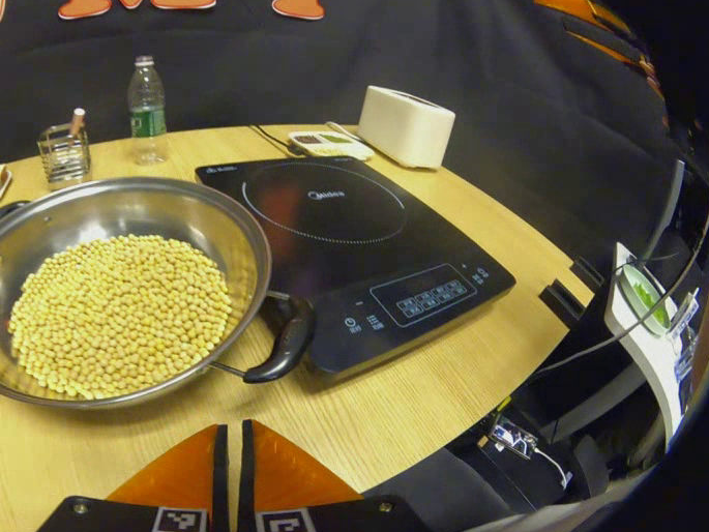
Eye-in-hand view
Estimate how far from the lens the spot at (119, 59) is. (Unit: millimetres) 455
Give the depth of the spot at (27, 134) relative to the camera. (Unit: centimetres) 41.4
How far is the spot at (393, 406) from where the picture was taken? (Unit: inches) 9.6
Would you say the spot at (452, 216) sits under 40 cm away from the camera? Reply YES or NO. NO.
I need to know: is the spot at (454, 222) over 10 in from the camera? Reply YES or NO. YES.
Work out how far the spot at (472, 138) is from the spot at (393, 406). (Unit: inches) 41.2
